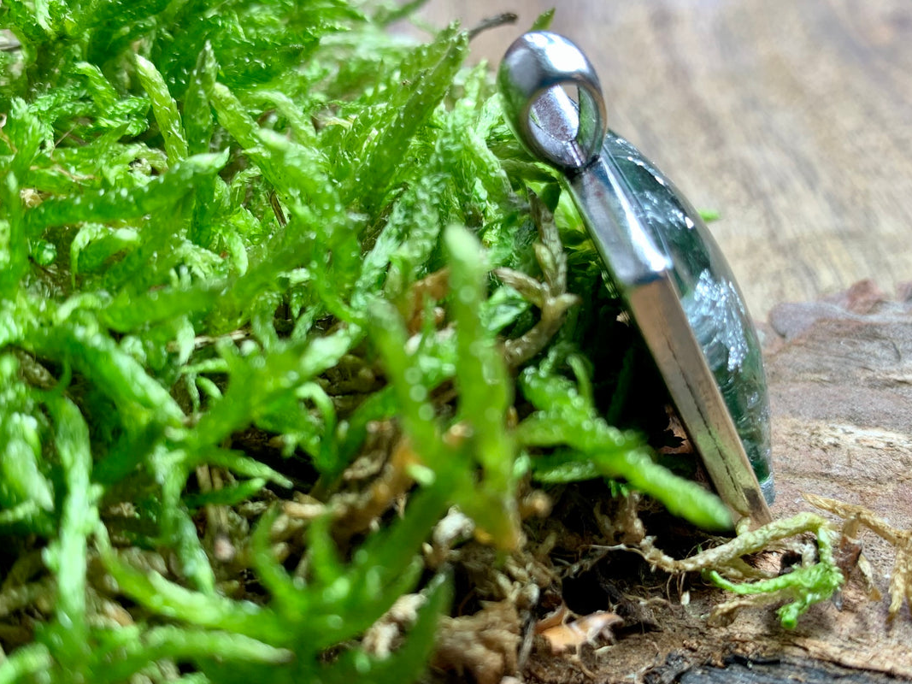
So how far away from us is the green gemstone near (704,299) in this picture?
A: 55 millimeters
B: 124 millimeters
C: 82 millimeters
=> C
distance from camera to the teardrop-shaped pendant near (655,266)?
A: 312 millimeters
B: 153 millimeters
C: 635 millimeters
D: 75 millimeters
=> D
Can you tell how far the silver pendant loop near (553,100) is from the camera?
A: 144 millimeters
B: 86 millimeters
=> B
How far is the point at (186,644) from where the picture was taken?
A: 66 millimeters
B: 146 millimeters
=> A
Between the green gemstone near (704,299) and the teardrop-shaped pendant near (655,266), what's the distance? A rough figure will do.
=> 9 millimeters.
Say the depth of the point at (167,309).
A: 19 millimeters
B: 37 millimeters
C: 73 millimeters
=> C
